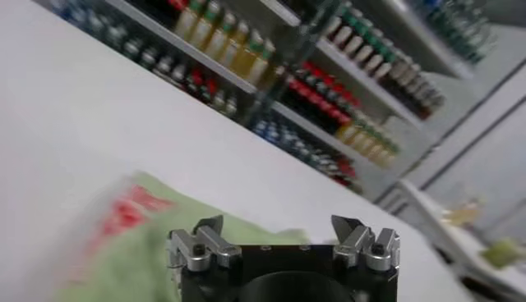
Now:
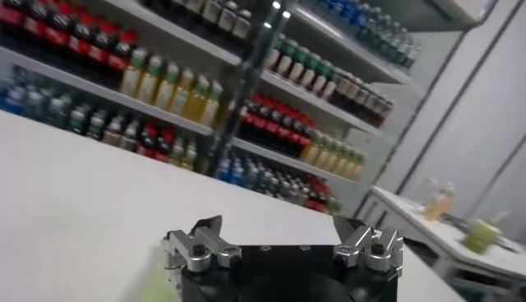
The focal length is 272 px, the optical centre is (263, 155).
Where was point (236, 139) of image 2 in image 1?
[277, 104]
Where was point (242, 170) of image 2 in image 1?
[276, 134]
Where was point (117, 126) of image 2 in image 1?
[165, 67]
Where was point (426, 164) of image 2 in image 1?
[459, 169]
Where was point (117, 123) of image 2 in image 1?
[166, 64]
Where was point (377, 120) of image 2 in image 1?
[423, 113]
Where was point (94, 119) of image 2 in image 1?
[145, 55]
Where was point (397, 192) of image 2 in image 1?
[422, 187]
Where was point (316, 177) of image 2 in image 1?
[345, 157]
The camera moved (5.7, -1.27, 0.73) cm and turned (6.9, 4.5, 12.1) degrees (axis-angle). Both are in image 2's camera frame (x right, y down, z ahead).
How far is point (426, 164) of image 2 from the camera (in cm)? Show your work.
Match in image 1: (459, 169)
Lens distortion: small
With the camera's turn undone = (459, 169) rotated by (-6.9, -4.5, -12.1) degrees = (431, 163)
Parallax in x = 431 − 426 = 5 px, too small to triangulate
Depth by eye ≈ 275.4 cm
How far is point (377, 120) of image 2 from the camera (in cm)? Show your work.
Match in image 1: (423, 113)
Lens distortion: small
With the camera's turn undone = (423, 113) rotated by (-6.9, -4.5, -12.1) degrees = (385, 118)
Parallax in x = 385 − 377 = 8 px, too small to triangulate
Depth by eye ≈ 163.6 cm
